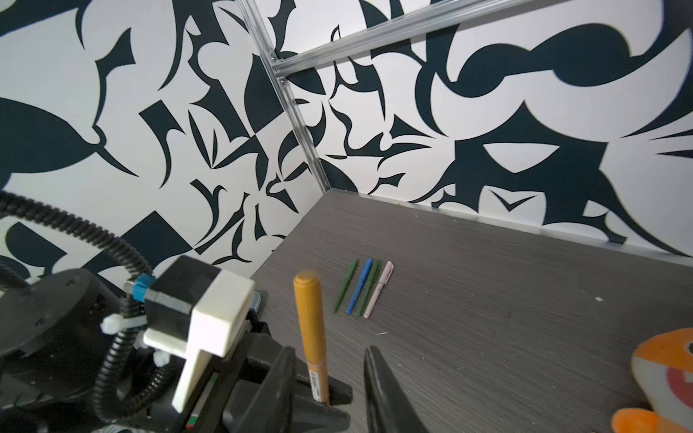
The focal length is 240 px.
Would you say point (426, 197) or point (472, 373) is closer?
point (472, 373)

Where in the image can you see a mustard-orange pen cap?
(308, 300)

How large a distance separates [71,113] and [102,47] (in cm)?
13.4

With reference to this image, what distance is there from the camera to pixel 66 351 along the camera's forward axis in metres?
0.14

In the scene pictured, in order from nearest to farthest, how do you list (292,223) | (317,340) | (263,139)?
(317,340) < (263,139) < (292,223)

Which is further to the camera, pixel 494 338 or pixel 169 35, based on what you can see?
pixel 169 35

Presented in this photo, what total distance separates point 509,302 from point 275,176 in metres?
0.69

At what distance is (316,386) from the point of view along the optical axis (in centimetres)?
15.0

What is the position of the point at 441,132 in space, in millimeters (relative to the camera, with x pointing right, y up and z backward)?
(249, 181, -543)

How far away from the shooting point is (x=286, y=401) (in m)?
0.08

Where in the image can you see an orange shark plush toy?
(667,374)

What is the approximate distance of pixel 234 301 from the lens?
127 mm

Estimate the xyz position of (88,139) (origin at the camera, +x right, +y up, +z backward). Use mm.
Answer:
(-481, 150, -481)

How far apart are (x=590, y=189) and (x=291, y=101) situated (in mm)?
743

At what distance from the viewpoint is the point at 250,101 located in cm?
70.0

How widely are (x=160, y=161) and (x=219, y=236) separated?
0.24 meters

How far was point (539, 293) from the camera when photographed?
43.1cm

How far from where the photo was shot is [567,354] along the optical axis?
0.36 metres

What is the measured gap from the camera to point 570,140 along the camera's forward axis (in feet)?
1.35
